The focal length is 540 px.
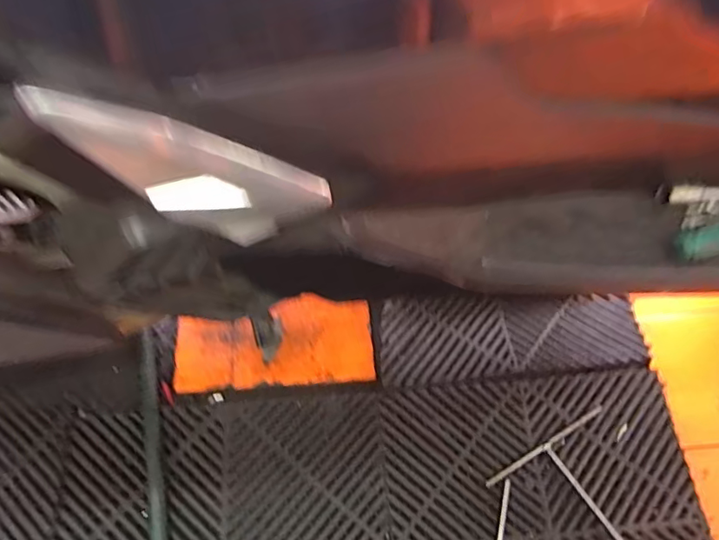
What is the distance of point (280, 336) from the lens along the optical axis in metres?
0.76

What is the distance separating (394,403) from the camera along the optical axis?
721mm

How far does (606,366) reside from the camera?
745 millimetres

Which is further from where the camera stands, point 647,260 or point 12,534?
point 12,534

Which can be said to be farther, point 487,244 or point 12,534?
point 12,534

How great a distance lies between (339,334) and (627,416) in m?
0.41

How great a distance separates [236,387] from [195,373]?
60 millimetres

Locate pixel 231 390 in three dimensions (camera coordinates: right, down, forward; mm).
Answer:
(-174, 166, 731)

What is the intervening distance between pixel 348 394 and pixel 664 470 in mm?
423

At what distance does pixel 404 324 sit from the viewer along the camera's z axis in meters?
0.78

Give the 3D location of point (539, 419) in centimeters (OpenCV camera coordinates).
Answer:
(24.4, 20.3, 71.6)

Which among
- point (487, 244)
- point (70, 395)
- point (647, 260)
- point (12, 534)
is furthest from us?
point (70, 395)

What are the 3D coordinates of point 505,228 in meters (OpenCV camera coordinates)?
(0.137, -0.038, 0.504)

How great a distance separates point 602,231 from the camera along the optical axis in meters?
0.53

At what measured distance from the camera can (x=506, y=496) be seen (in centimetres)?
66.4

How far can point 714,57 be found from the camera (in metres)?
0.45

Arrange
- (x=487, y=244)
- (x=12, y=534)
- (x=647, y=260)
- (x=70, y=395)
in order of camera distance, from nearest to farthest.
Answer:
(x=487, y=244) → (x=647, y=260) → (x=12, y=534) → (x=70, y=395)

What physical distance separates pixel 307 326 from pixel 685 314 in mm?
555

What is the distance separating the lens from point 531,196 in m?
0.52

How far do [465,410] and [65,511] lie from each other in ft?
1.69

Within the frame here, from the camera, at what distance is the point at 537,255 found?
1.680 feet

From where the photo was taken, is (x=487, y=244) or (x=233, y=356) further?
(x=233, y=356)

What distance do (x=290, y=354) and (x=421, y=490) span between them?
0.836 feet
